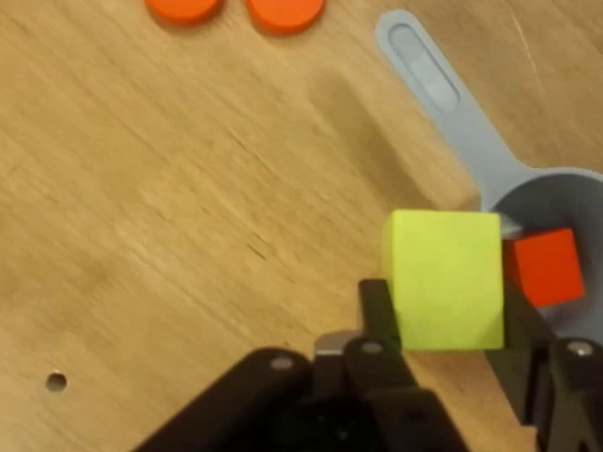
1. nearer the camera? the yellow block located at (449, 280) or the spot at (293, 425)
Looks like the spot at (293, 425).
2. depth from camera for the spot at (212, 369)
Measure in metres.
0.298m or so.
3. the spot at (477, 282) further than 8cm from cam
yes
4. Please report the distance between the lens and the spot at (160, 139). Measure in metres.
0.293m.
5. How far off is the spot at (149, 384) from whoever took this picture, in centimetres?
That's 29.6cm.
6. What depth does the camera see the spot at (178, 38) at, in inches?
That's 11.5in.
